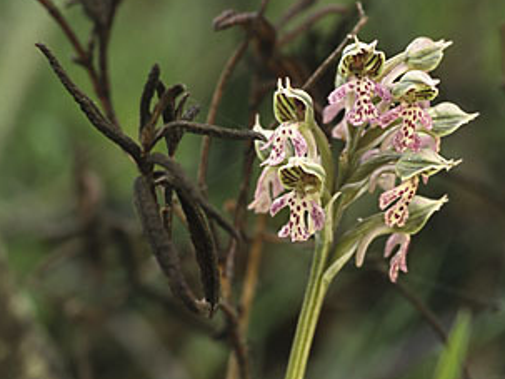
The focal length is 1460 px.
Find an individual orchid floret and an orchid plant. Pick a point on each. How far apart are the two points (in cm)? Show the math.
Individual orchid floret: at (357, 89), depth ≈ 28.8 cm
Orchid plant: at (319, 212), depth ≈ 28.9 cm
Gap in the image plane ≈ 2.5 cm
Depth gap = 28.9 - 28.8 = 0.1 cm
Distance = √(gap in the image plane² + depth gap²) = √(2.5² + 0.1²) = 2.5 cm
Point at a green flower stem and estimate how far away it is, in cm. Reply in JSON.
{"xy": [297, 369], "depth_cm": 28.3}
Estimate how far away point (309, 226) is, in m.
0.289
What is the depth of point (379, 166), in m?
0.295
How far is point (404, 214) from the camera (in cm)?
29.2
